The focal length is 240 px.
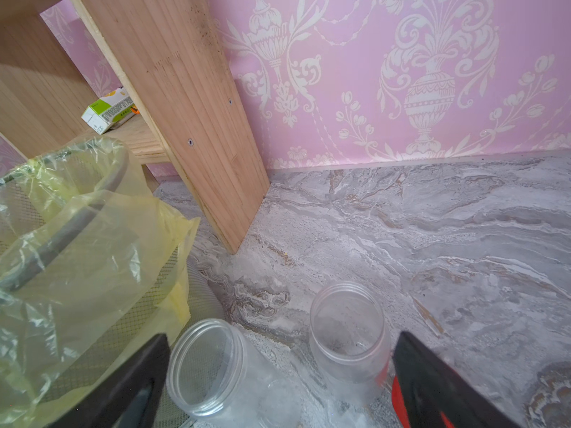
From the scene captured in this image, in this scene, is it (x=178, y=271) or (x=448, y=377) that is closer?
(x=448, y=377)

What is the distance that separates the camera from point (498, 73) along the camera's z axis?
401 millimetres

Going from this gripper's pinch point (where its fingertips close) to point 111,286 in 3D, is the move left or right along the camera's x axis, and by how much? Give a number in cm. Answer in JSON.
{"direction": "left", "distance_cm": 10.9}

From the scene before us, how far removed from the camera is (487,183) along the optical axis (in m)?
0.43

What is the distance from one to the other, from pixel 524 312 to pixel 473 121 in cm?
32.8

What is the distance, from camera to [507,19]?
356mm

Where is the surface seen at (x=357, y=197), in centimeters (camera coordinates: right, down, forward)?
(14.2, -3.1, 48.4)

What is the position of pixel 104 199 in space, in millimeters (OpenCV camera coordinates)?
(-125, -9, 162)

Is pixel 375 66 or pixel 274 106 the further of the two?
pixel 274 106

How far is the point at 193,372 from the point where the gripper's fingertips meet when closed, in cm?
12.1

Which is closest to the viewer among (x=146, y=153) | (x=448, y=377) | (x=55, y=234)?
(x=448, y=377)

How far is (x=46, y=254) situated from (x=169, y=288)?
0.302 feet

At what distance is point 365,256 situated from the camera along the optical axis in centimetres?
39.0

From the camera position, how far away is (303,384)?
0.29 metres

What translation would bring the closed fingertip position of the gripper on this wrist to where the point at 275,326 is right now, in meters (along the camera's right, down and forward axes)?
(-0.013, 0.103, 0.254)

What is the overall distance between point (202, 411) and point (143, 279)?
88 millimetres

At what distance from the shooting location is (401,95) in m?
0.46

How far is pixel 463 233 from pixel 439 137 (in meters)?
0.21

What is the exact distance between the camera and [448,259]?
353mm

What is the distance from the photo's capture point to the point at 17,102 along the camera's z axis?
440 mm

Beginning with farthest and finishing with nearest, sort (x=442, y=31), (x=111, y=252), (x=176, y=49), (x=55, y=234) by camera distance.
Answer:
(x=442, y=31), (x=176, y=49), (x=111, y=252), (x=55, y=234)

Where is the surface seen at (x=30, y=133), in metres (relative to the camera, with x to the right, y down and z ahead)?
(-0.508, -0.150, 0.459)

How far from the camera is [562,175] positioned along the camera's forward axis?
399 mm

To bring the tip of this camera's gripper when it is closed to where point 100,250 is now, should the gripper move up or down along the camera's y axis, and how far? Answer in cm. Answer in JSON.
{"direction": "up", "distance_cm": 2.7}

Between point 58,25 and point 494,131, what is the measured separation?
3.189 ft

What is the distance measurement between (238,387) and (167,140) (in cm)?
27.4
